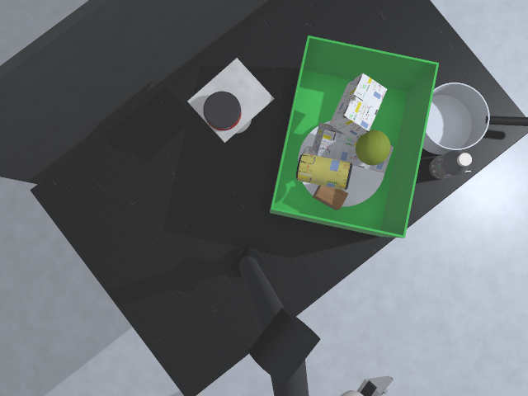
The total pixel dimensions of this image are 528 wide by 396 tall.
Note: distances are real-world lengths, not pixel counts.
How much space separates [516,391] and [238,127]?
5.243 ft

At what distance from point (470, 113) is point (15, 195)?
169.3 cm

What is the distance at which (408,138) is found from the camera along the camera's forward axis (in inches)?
47.30

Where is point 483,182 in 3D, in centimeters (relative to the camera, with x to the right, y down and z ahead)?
(88.4, -6.1, 196.8)

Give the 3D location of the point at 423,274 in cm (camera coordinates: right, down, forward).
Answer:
(63.4, 30.3, 194.4)

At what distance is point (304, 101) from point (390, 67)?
0.810ft

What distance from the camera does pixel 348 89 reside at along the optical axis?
3.706ft

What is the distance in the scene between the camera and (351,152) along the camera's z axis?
115.5cm

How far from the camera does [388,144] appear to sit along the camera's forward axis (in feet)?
3.563

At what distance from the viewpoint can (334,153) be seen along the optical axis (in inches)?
45.49

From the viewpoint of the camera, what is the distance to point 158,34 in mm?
1130

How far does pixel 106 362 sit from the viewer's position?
1.918 metres

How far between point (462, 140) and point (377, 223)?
319mm

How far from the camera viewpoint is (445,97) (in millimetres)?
1312

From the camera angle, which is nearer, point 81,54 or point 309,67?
point 81,54

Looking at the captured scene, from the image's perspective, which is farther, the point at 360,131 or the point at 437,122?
the point at 437,122

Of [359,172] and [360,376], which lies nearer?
[359,172]

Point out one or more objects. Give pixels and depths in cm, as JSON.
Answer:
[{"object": "block", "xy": [330, 196], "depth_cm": 122.3}]
